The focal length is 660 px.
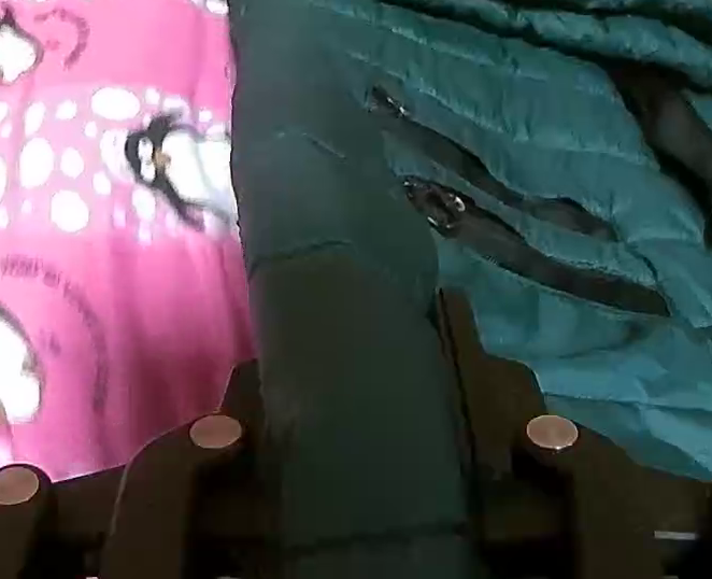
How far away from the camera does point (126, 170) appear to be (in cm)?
22.6

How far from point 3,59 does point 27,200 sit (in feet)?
0.268

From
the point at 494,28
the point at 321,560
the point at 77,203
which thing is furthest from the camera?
the point at 494,28

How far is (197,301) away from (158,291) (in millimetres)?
13

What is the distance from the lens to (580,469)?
0.253 ft

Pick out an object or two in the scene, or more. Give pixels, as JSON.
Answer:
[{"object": "dark green quilted puffer jacket", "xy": [600, 137]}]

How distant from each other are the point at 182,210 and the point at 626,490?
188 millimetres

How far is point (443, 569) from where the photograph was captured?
2.83 inches

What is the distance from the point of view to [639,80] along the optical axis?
0.984 ft

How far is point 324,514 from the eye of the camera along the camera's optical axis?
0.250 feet

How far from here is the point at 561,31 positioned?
28.2cm

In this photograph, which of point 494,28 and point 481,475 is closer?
point 481,475

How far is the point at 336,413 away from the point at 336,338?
0.048ft

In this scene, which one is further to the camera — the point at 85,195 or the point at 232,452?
the point at 85,195

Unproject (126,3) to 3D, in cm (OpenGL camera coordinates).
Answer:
(-11.0, 12.9, -27.6)

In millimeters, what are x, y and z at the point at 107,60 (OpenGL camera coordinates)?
(-104, 91, -249)

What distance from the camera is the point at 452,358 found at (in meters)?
0.102

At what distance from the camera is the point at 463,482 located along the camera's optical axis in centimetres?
8.1
